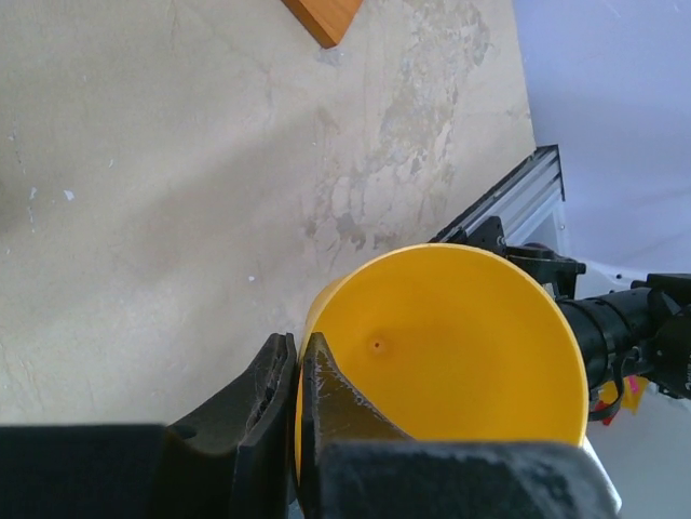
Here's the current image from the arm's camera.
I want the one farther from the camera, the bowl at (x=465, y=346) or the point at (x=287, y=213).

The point at (x=287, y=213).

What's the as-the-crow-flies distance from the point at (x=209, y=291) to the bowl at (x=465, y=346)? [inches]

11.2 inches.

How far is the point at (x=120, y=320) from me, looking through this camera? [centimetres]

34.8 centimetres.

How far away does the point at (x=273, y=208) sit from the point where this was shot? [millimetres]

431 millimetres.

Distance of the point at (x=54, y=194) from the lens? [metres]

0.309 metres.

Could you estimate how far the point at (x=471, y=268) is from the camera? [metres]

0.137 metres.

